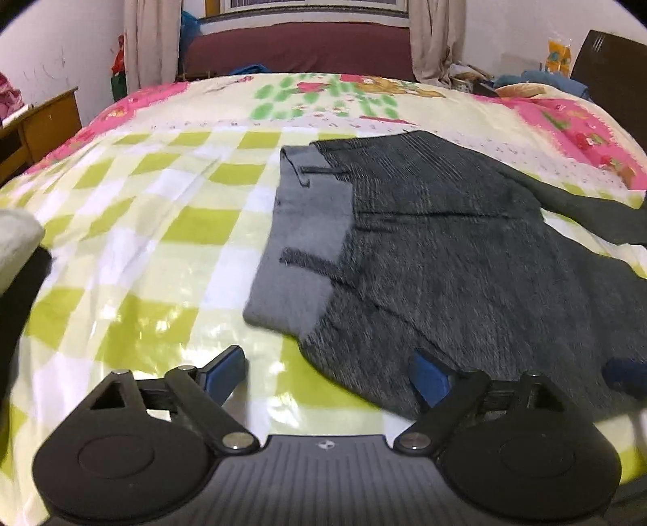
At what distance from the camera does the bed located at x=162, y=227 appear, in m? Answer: Around 0.229 meters.
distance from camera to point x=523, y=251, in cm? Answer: About 21.5 centimeters from the camera.
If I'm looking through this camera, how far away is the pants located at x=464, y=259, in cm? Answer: 20.5 centimeters.
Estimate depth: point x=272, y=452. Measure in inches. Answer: About 2.2 inches.
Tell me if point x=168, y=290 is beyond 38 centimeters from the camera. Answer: no
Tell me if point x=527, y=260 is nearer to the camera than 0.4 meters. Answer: yes
